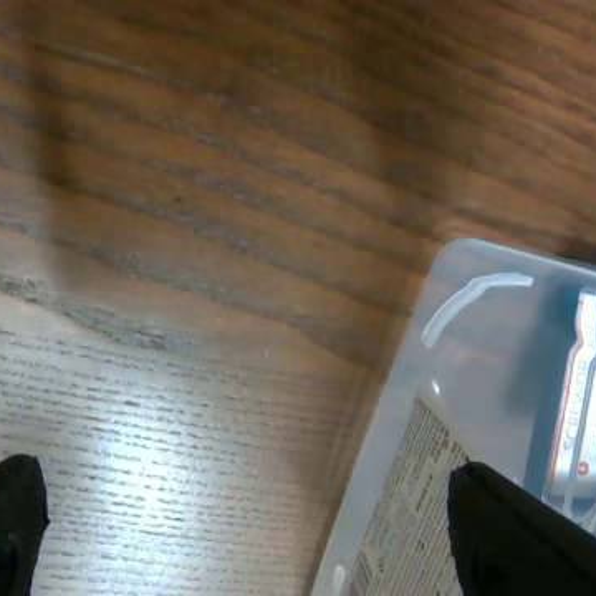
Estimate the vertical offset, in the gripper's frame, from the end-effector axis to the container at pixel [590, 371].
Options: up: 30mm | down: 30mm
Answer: down: 30mm
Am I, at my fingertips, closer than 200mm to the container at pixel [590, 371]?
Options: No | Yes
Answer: Yes
